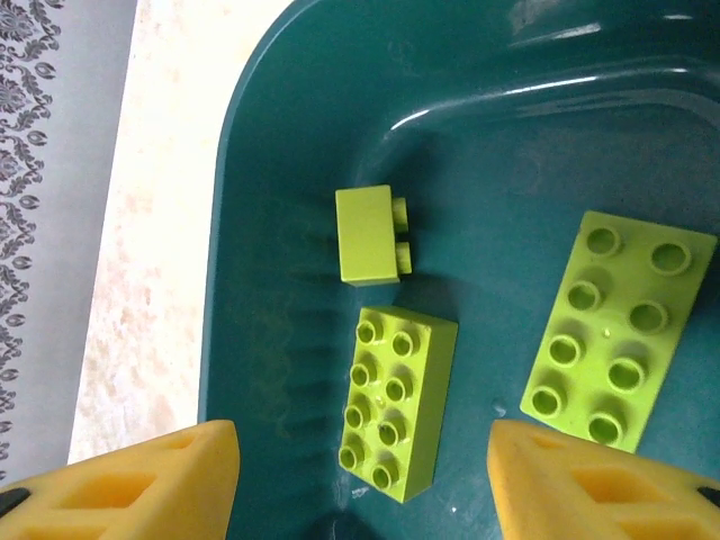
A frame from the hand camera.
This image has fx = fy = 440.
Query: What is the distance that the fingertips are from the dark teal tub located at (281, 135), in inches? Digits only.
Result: 4.3
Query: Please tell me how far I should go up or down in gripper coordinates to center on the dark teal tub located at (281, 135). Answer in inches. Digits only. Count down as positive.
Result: -1.9
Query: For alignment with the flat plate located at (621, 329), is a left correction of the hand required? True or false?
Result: False.
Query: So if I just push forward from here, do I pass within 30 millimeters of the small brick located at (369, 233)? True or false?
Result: True.
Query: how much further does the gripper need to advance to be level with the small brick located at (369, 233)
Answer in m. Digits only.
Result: 0.074
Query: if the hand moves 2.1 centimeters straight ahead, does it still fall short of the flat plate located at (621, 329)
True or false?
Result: True.
